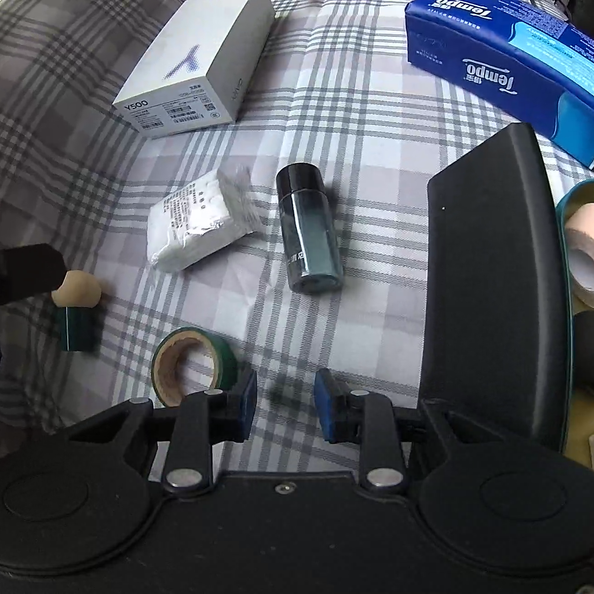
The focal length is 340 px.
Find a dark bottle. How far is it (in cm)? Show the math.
Position in the image: (310, 233)
Edges: (281, 232), (334, 225)
Size in pixels = √((334 - 281)² + (232 - 225)²) = 53 px
Actual size ≈ 2.7 cm
Depth = focal length · actual size / size in pixels = 340 · 2.7 / 53 = 17.3 cm
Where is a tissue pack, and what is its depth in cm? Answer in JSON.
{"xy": [521, 60], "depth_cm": 12.6}
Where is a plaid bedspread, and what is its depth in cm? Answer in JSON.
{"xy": [374, 137], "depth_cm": 19.5}
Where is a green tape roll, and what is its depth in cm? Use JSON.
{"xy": [192, 366], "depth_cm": 19.0}
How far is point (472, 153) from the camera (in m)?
0.131
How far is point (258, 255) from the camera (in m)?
0.196
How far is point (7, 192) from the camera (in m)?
0.182
